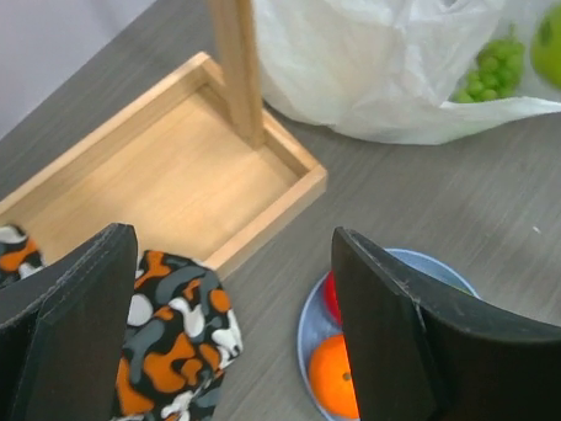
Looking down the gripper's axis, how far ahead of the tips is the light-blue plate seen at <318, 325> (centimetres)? 12.1 centimetres.
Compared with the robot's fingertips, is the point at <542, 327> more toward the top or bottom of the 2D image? Bottom.
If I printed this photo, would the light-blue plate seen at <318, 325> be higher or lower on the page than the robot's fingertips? Lower.
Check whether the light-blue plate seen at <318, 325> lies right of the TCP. yes
